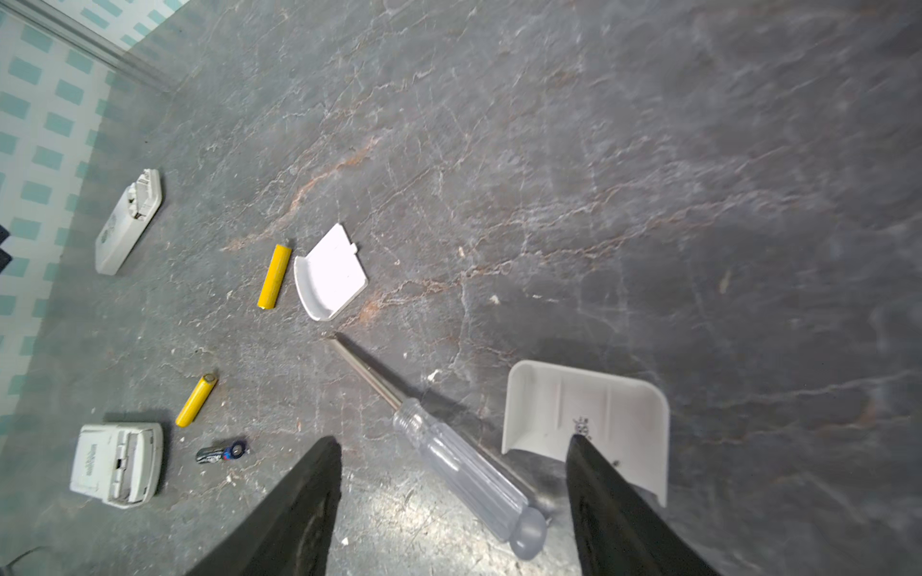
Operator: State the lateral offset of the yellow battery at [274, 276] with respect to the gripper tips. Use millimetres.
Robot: 123 to the left
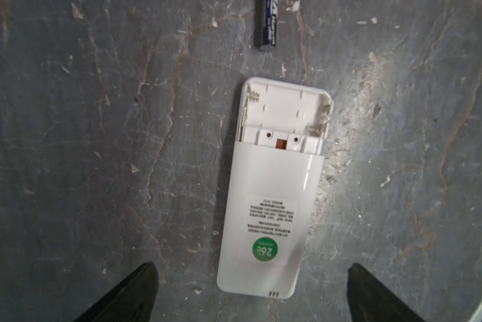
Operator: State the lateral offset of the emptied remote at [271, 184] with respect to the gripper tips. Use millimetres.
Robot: 14 to the right
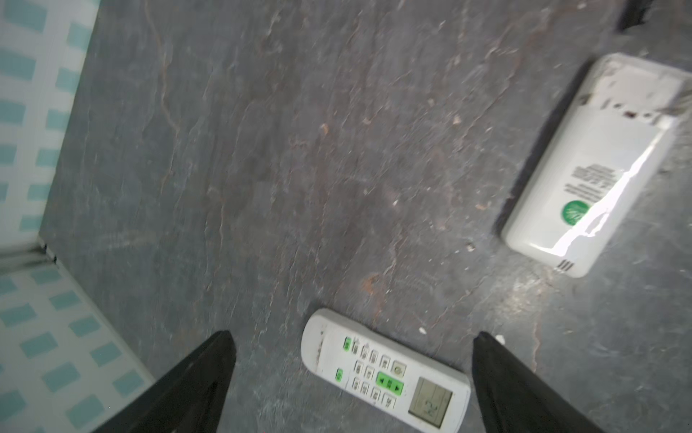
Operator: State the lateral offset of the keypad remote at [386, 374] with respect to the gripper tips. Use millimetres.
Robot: 32 to the right
